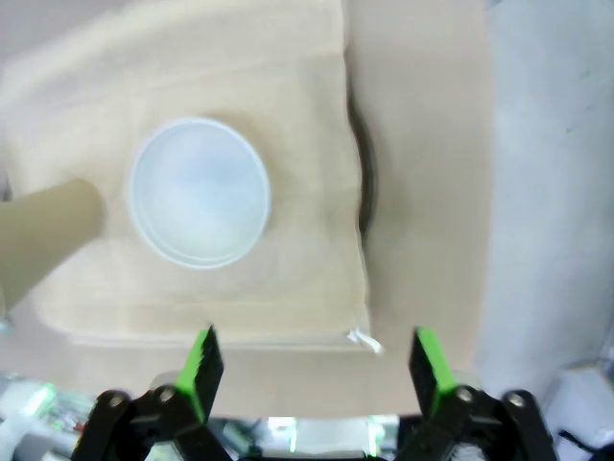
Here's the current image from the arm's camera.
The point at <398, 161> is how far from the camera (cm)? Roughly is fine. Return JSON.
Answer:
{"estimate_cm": 28}
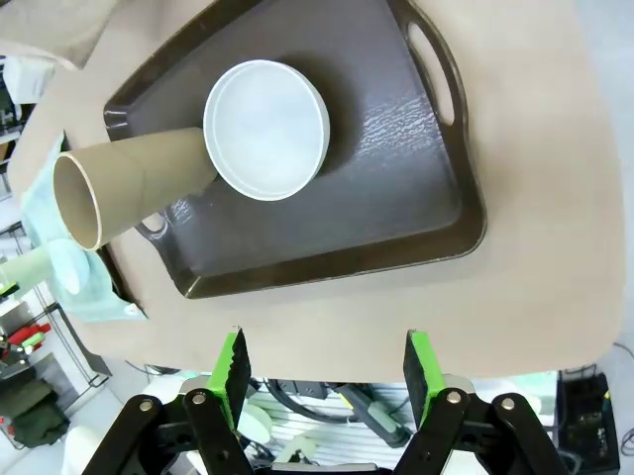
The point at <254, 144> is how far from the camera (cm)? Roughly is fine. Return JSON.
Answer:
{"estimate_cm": 32}
